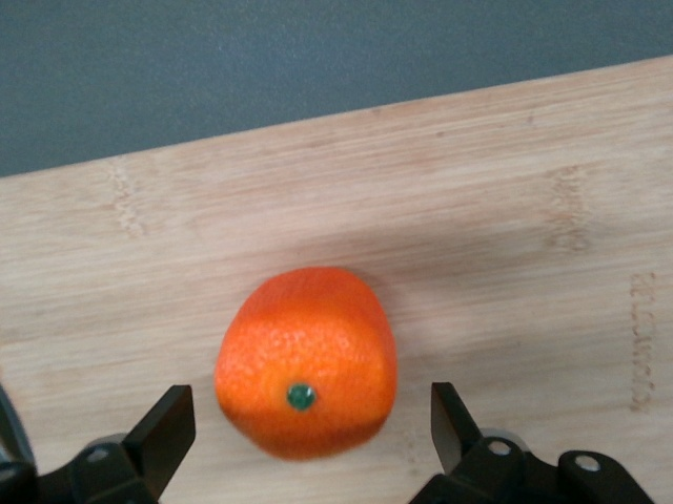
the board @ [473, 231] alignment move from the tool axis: 66 millimeters right; 72 millimeters up
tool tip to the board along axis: 12 millimeters
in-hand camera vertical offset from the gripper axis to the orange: 32 millimeters up
